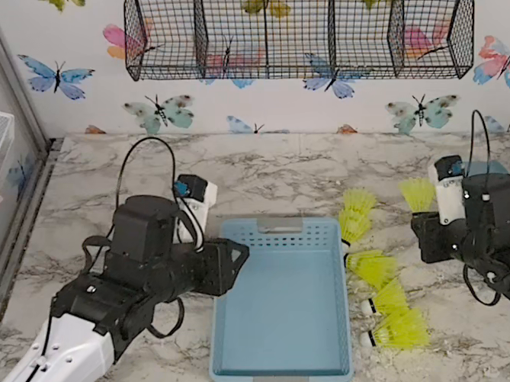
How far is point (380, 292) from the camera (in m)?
0.979
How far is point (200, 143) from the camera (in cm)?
124.5
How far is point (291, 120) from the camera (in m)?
1.236
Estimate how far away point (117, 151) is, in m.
1.226
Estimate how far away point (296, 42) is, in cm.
103.2
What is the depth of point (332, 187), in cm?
116.0
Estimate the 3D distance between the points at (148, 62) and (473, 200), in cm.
60.5
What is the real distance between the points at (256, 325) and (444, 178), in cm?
39.5
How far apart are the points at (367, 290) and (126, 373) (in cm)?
42.7
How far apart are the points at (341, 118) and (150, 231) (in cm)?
70.9
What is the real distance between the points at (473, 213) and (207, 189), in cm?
33.1
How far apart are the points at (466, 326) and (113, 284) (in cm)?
61.3
